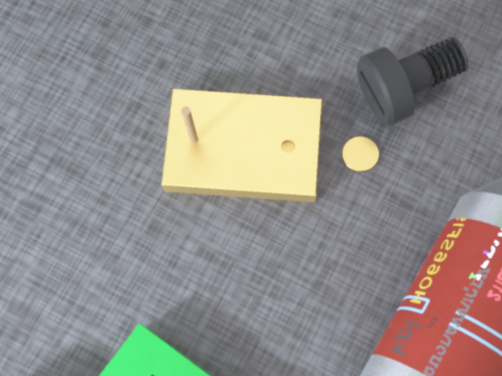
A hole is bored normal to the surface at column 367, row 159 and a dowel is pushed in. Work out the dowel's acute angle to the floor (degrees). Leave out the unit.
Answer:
90
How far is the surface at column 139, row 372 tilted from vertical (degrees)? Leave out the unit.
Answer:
90
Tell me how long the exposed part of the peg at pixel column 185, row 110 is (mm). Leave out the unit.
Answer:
38
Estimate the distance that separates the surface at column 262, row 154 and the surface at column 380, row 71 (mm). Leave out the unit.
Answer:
71
